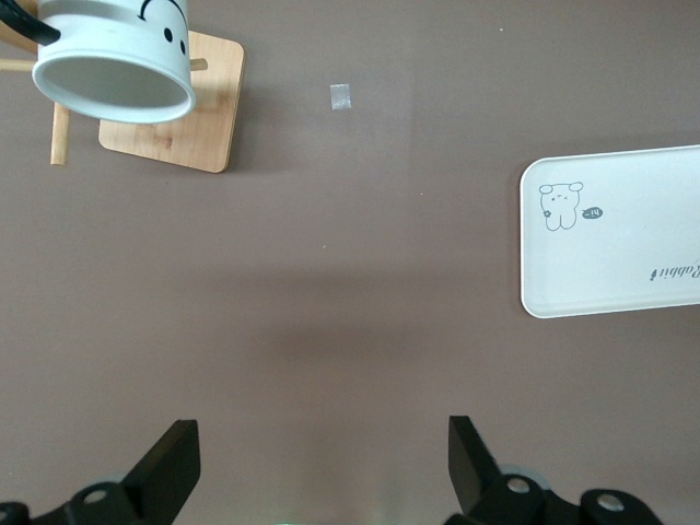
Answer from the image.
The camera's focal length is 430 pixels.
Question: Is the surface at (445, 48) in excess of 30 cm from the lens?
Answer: Yes

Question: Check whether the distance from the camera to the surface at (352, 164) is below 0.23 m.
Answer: No

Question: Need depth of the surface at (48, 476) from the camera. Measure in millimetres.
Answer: Depth: 633 mm.

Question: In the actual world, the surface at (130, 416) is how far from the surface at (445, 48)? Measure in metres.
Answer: ~0.669 m

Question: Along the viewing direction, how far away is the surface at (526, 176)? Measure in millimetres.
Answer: Roughly 559 mm.

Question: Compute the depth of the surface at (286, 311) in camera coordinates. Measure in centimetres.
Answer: About 59.1 cm.

